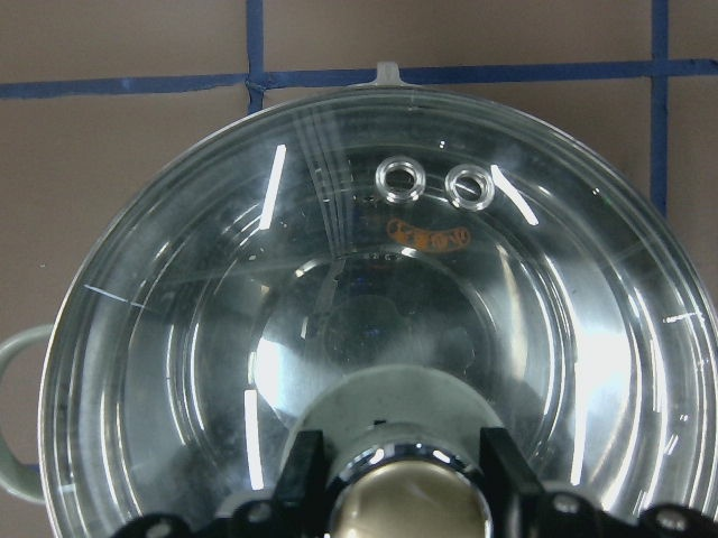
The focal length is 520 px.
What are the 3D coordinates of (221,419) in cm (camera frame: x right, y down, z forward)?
(-5.9, 6.4, 22.0)

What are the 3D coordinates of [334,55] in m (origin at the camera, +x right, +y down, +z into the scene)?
(-0.016, -0.127, 0.309)

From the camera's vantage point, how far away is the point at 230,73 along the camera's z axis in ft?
1.02

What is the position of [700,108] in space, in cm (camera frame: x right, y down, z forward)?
(20.1, -9.5, 30.7)

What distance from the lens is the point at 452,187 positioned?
0.20 metres

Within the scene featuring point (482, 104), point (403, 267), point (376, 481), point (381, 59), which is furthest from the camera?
point (381, 59)

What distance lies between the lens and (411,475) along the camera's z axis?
0.13 meters

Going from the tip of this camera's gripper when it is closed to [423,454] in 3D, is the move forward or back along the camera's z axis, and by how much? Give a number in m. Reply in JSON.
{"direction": "back", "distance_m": 0.030}

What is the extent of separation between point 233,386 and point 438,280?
0.10m

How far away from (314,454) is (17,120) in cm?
29.7

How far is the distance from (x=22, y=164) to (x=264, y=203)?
205mm

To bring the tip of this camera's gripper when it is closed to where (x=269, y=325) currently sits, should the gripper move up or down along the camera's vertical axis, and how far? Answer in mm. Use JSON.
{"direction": "up", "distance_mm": 34}

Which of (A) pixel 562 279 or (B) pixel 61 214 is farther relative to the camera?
(B) pixel 61 214

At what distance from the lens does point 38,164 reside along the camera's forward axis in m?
0.32

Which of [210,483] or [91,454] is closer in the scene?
[91,454]

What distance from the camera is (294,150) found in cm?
19.3

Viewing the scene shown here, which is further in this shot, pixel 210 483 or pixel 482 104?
pixel 210 483

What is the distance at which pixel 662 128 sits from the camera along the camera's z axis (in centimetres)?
30.8

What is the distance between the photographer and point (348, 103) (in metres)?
0.18

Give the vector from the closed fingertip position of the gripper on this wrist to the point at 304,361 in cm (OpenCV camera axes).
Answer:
(-3.6, -1.8, 6.2)

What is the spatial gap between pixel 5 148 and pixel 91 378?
207mm

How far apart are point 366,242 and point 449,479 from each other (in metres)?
0.11

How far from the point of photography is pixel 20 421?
325 mm

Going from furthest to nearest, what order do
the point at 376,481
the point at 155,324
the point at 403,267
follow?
the point at 403,267 > the point at 155,324 > the point at 376,481

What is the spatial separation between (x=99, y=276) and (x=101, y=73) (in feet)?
0.62

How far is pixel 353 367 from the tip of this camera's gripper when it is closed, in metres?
0.07

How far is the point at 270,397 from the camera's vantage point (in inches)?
8.78
